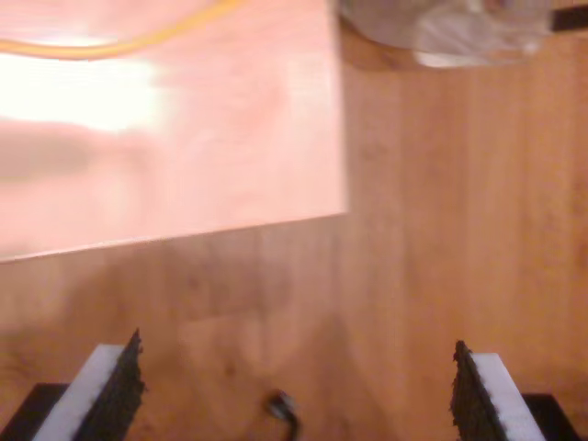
depth at the pale wooden tabletop near column 185, row 148 = 293 millimeters
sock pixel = Not in the image
